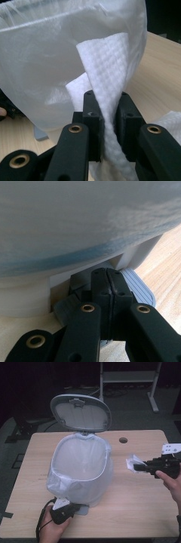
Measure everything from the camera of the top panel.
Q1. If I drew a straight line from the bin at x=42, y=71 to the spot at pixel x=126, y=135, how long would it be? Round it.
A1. It comes to 5in.

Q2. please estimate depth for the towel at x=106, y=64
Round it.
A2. Roughly 4in.

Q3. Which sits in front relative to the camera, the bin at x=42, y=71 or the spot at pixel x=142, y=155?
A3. The spot at pixel x=142, y=155 is the nearer one.

